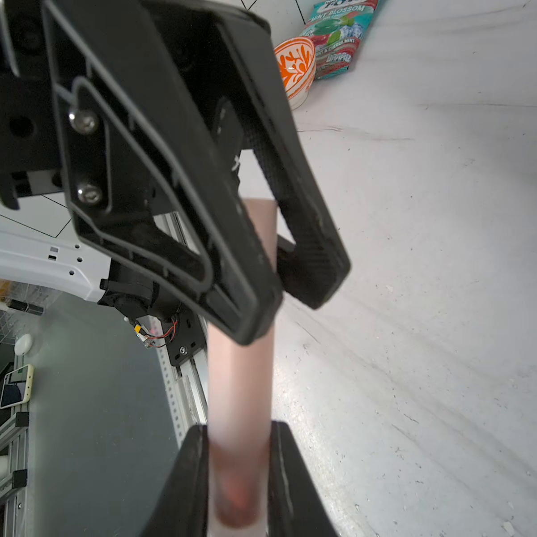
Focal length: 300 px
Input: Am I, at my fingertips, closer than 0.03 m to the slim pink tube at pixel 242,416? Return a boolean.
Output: true
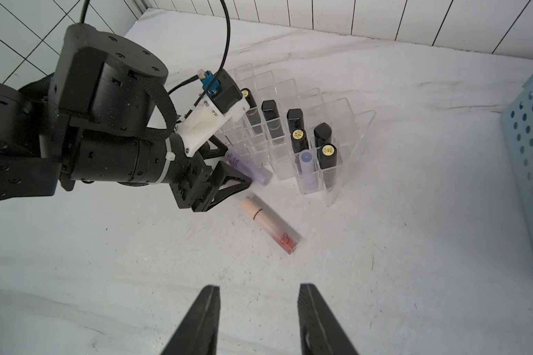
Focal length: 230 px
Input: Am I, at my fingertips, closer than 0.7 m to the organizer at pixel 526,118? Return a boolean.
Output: true
